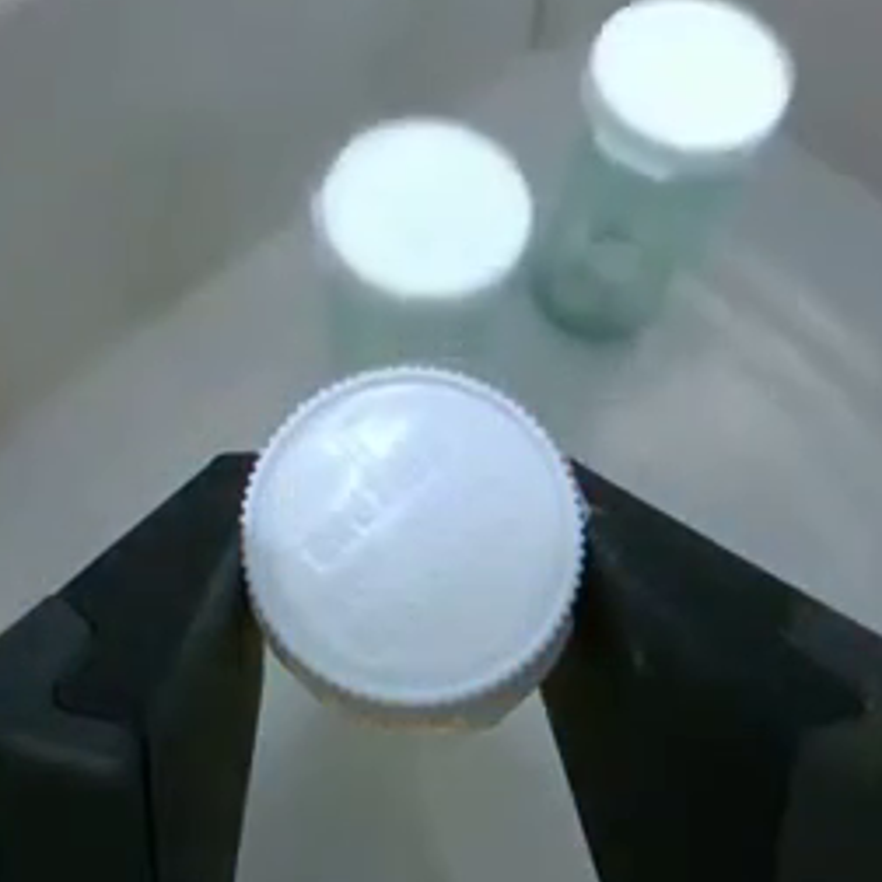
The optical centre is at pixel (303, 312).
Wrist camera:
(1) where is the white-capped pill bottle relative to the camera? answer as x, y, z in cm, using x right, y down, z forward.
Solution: [0.8, 1.8, 8.8]
